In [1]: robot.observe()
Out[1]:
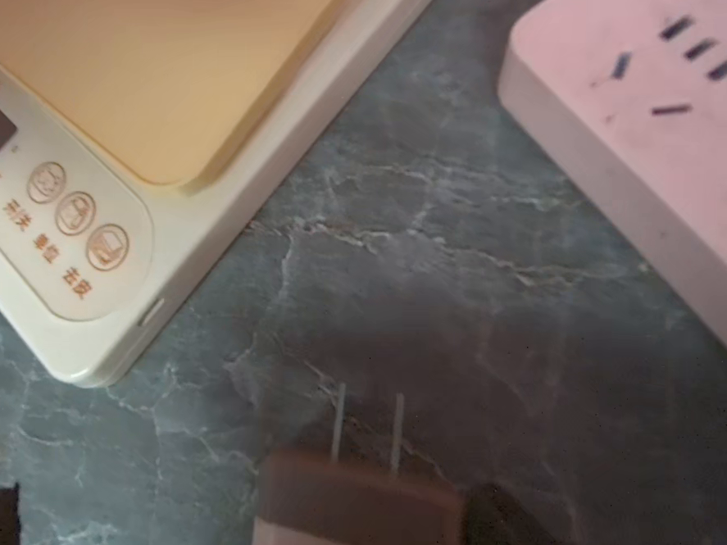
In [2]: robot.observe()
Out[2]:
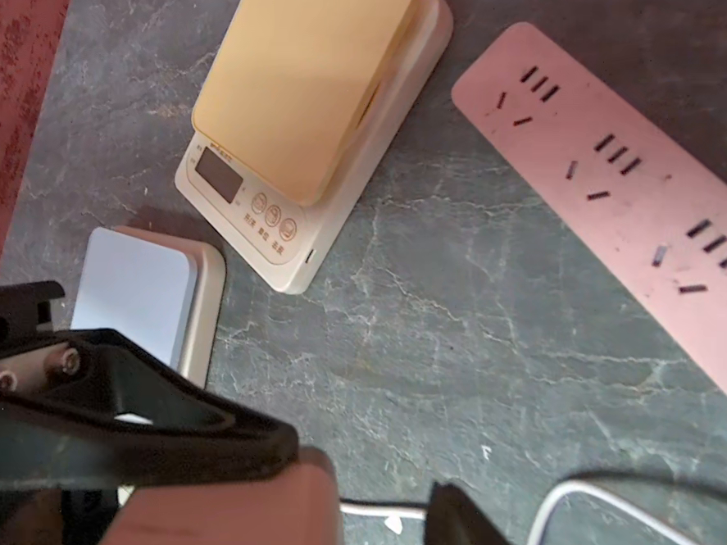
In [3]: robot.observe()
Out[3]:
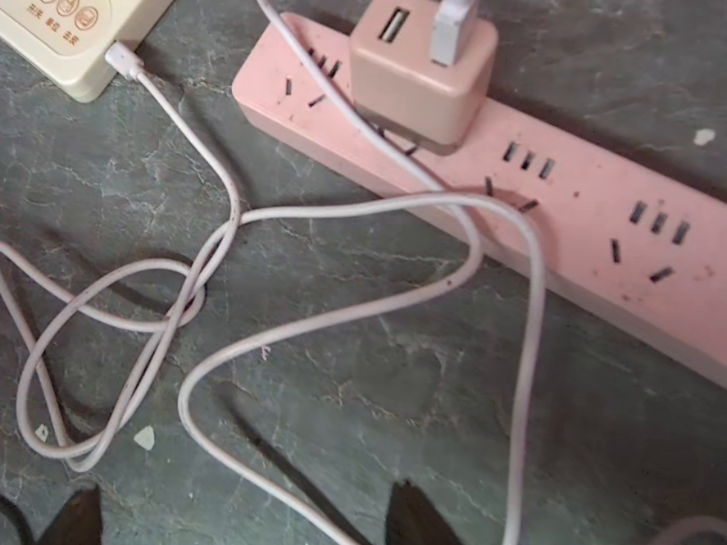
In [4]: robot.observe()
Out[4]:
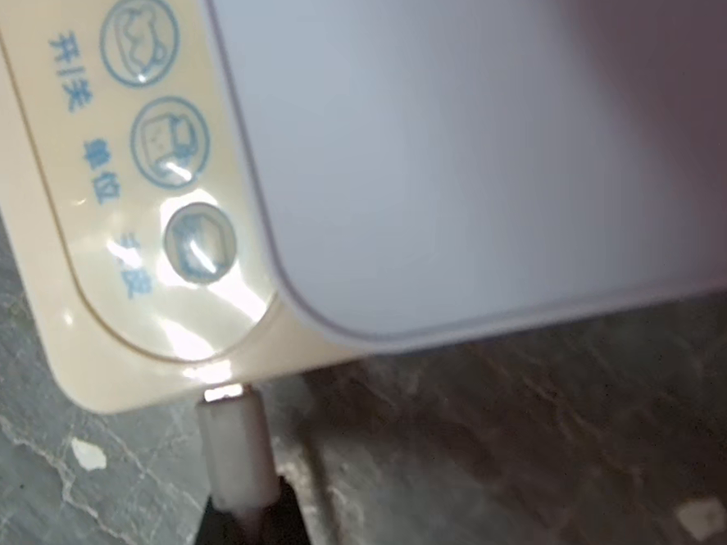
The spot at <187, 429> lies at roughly 0.115 metres from the camera.
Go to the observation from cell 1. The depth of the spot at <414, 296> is 0.156 metres.
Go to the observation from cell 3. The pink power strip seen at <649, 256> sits 0.201 metres from the camera.
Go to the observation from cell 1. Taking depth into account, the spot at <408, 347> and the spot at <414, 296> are 0.013 metres apart.
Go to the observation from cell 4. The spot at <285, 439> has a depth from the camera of 0.114 metres.
